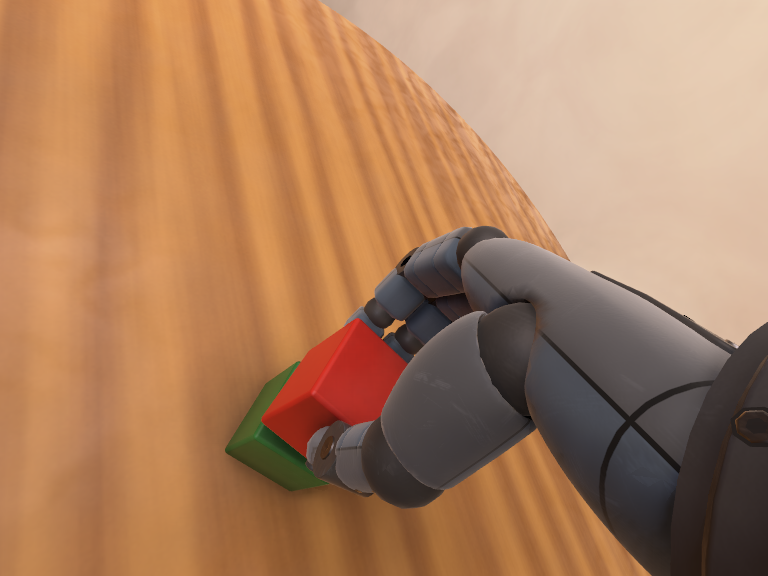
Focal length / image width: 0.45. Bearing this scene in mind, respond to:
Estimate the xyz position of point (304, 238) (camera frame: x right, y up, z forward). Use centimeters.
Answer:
(-6.1, 3.8, 27.9)

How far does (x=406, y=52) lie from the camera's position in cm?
135.1

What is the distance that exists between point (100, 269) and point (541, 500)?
1.171 feet

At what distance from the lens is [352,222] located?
1.072 ft

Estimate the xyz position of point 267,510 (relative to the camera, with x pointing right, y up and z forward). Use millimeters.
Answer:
(-56, -108, 176)

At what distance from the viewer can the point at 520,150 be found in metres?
1.020

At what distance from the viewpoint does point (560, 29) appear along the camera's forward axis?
0.949m

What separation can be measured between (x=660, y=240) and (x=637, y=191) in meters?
0.122

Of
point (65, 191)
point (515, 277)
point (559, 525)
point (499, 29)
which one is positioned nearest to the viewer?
point (515, 277)

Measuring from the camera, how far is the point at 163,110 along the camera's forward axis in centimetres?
25.2

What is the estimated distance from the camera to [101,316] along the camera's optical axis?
0.171 m

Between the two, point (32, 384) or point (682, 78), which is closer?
point (32, 384)

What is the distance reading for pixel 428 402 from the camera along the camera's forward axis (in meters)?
0.075

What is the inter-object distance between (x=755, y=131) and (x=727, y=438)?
0.977 meters

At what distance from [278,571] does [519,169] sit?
106.1cm

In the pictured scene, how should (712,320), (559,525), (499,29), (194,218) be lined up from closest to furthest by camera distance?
(194,218) < (559,525) < (712,320) < (499,29)

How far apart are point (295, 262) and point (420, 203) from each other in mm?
211

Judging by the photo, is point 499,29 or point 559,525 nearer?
point 559,525

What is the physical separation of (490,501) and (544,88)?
1.048 meters

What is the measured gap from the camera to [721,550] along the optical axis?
34 millimetres

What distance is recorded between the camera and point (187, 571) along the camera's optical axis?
148mm

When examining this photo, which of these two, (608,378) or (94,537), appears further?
(94,537)

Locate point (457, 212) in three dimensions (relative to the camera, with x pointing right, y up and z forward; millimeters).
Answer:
(97, 99, 479)
